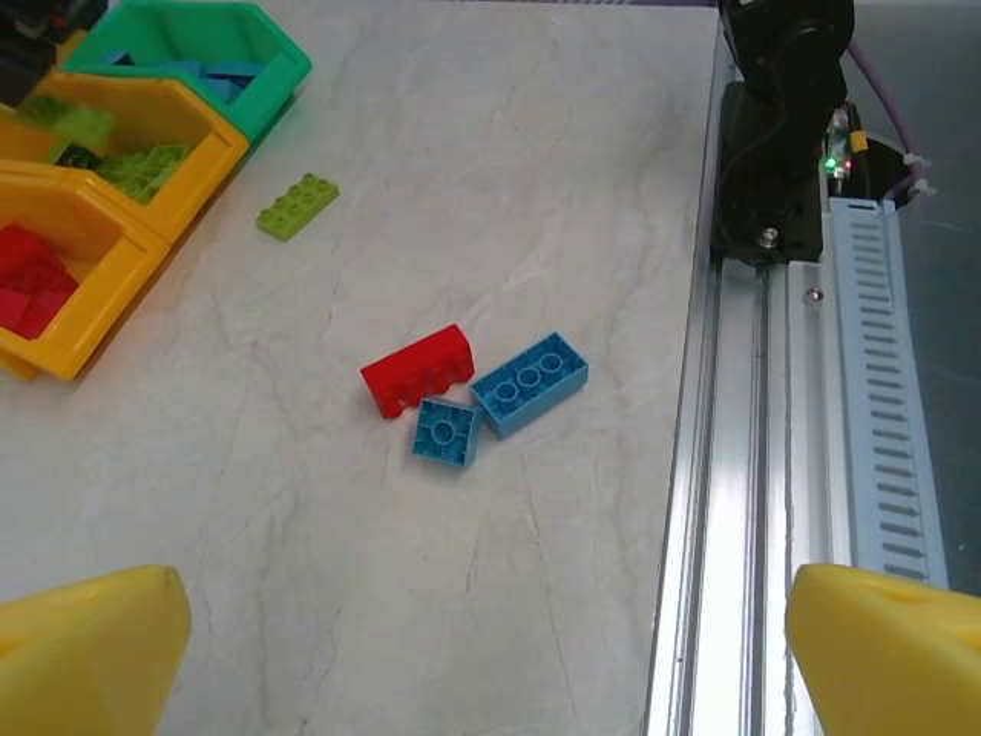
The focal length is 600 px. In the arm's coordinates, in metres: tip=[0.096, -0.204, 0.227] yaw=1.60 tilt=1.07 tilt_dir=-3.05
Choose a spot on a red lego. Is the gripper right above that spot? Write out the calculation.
Red lego: pixel (423, 368)
Where the gripper would land: (534, 724)
Gap right in the picture ≈ -0.053 m
Gap up in the picture ≈ 0.177 m
Picture right, in the arm's axes = (cos(yaw), sin(yaw)) = (cos(1.60), sin(1.60)) = (-0.029, 1.000)
Picture up, in the arm's axes = (-sin(yaw), cos(yaw)) = (-1.000, -0.029)
Move = gap right × picture right + gap up × picture up = -0.053 × (-0.029, 1.000) + 0.177 × (-1.000, -0.029) = (-0.175, -0.058) m
Target = tip + move = (0.096, -0.204) + (-0.175, -0.058) = (-0.079, -0.262) m
Distance to move = √((-0.175)² + (-0.058)²) = 0.184 m
Lined up (within 0.02 m)? 0.184 ≥ 0.02, so no
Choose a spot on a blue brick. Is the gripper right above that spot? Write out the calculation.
Blue brick: pixel (549, 371)
Where the gripper would land: (534, 724)
Gap right in the picture ≈ 0.018 m
Gap up in the picture ≈ 0.175 m
Picture right, in the arm's axes = (cos(yaw), sin(yaw)) = (cos(1.60), sin(1.60)) = (-0.029, 1.000)
Picture up, in the arm's axes = (-sin(yaw), cos(yaw)) = (-1.000, -0.029)
Move = gap right × picture right + gap up × picture up = 0.018 × (-0.029, 1.000) + 0.175 × (-1.000, -0.029) = (-0.176, 0.013) m
Target = tip + move = (0.096, -0.204) + (-0.176, 0.013) = (-0.080, -0.191) m
Distance to move = √((-0.176)² + 0.013²) = 0.176 m
Lined up (within 0.02 m)? 0.176 ≥ 0.02, so no
